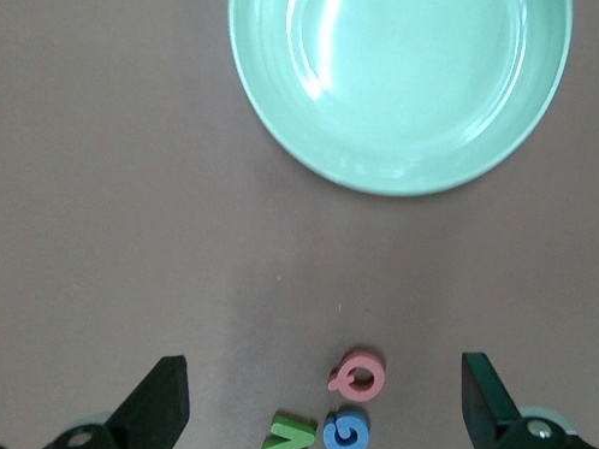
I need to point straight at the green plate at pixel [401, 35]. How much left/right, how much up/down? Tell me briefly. The move is 4.1 centimeters to the right and 14.2 centimeters up.
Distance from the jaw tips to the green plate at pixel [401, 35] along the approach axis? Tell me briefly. Approximately 14.1 centimeters.
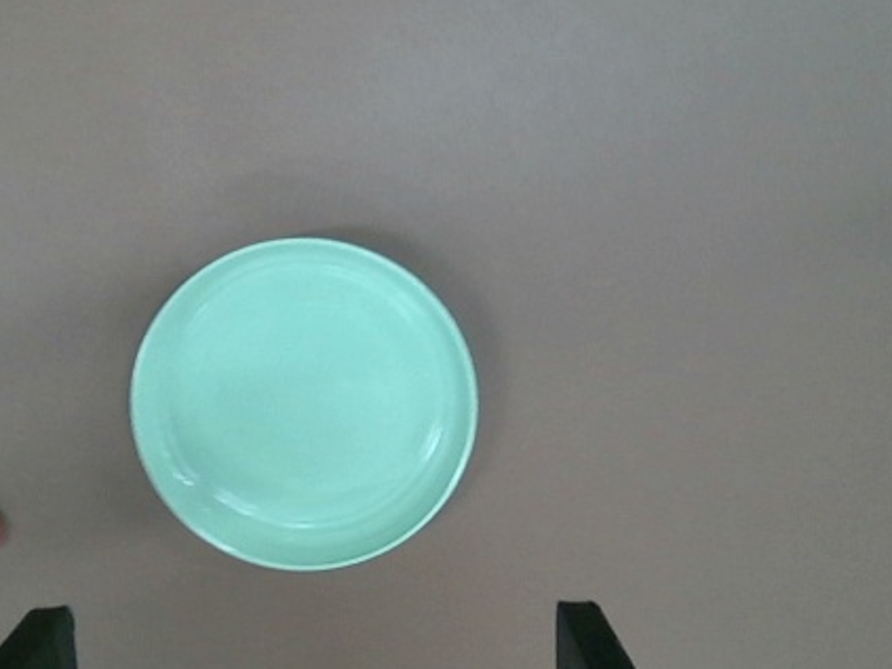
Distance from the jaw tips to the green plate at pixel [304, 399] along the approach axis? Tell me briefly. Approximately 32.8 centimeters.
